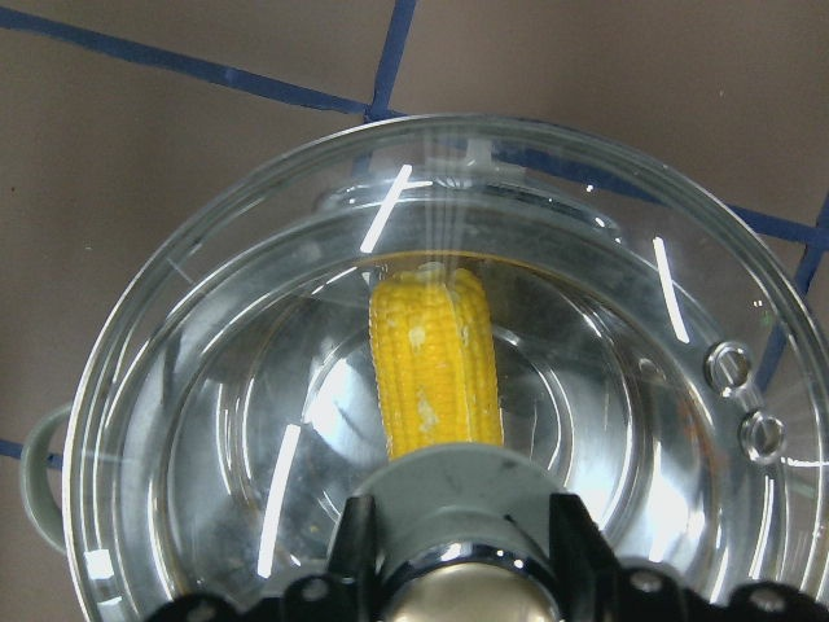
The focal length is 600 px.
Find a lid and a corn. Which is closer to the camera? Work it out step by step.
Lid: pixel (661, 350), depth ≈ 20.9 cm
Corn: pixel (430, 329), depth ≈ 23.6 cm
Depths: 20.9 < 23.6
Closer: lid
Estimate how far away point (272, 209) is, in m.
0.192
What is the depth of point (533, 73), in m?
0.305
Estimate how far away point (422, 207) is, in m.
0.200
